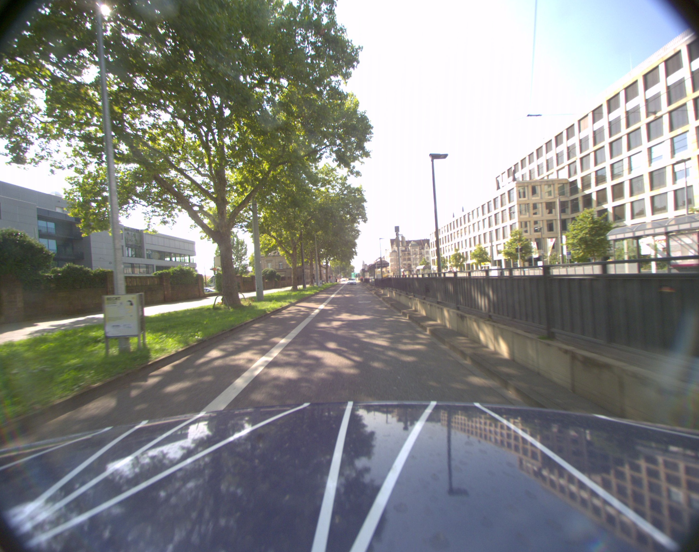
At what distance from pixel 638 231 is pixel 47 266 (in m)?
31.5

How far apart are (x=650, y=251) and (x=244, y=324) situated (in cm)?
2219

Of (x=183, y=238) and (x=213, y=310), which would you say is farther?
(x=183, y=238)

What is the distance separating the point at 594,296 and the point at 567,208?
6709 cm

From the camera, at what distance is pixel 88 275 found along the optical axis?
48.6 feet

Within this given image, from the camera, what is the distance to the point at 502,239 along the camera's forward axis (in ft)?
188

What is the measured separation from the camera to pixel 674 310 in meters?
1.87

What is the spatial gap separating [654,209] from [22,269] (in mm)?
67927

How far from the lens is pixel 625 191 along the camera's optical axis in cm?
4079

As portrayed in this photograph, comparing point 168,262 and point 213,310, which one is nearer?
point 213,310

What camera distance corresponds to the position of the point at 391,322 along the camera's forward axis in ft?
28.9

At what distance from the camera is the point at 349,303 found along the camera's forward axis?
1555 cm

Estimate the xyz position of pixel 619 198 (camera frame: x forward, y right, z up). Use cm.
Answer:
(4207, 4630, 1323)

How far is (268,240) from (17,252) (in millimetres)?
24084

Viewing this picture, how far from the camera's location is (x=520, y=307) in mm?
3590

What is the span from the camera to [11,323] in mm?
11229

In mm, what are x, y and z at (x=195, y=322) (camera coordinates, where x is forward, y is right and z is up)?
(9358, -5858, -1782)

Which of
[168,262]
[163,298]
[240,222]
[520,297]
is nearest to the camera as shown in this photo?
[520,297]

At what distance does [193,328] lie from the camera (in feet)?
26.2

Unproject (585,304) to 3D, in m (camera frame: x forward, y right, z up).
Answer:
(2.61, 2.52, -0.31)

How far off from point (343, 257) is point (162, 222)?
45.0m

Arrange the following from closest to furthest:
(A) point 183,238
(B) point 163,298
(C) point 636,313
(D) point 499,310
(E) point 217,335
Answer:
1. (C) point 636,313
2. (D) point 499,310
3. (E) point 217,335
4. (B) point 163,298
5. (A) point 183,238
